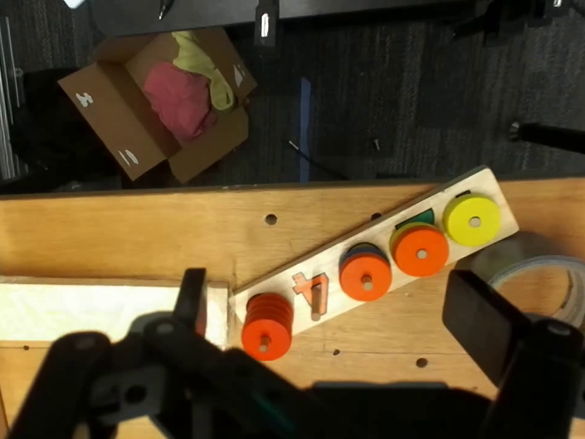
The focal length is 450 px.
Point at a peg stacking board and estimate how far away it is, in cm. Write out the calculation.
Pixel: (456, 220)
Edges: (242, 331), (503, 196)
Size in pixels = √((503 − 242)² + (331 − 196)²) = 294 px
Real size ≈ 20.4 cm
Depth = focal length × real size / size in pixels = 450 × 20.4 / 294 = 31.2 cm
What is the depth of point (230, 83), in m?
1.05
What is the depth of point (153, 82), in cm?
115.6
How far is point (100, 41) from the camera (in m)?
1.21
